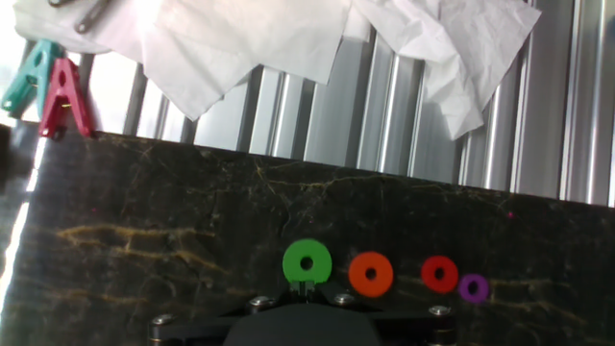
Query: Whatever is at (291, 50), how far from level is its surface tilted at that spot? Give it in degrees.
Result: 4 degrees
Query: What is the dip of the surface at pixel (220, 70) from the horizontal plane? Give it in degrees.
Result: 4 degrees
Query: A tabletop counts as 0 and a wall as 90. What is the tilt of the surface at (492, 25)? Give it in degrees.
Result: 2 degrees
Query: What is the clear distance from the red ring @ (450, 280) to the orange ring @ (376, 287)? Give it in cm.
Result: 2.1 cm
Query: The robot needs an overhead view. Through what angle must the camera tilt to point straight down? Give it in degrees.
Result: 8 degrees
